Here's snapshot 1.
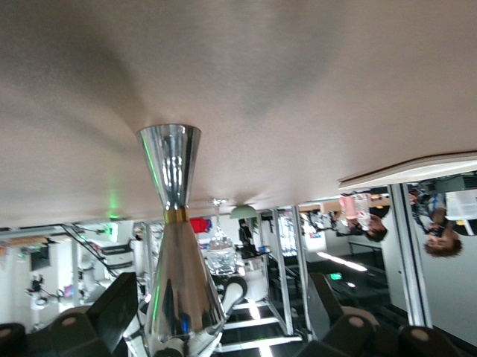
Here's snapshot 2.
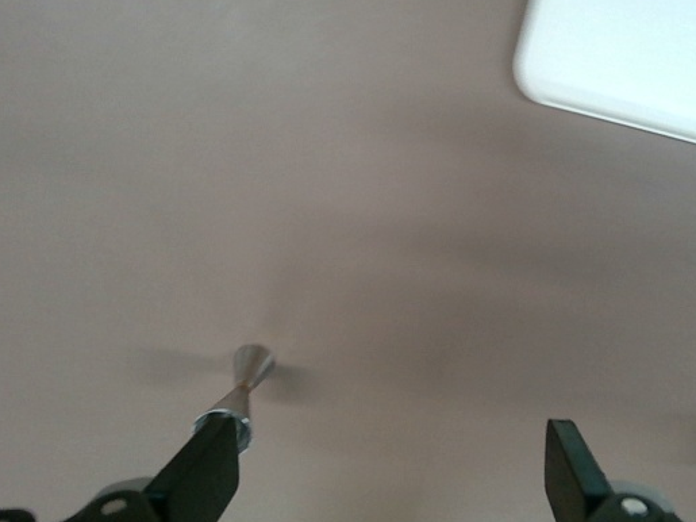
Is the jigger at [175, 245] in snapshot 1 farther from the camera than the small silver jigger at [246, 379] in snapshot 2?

No.

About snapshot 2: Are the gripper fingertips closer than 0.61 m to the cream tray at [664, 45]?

Yes.

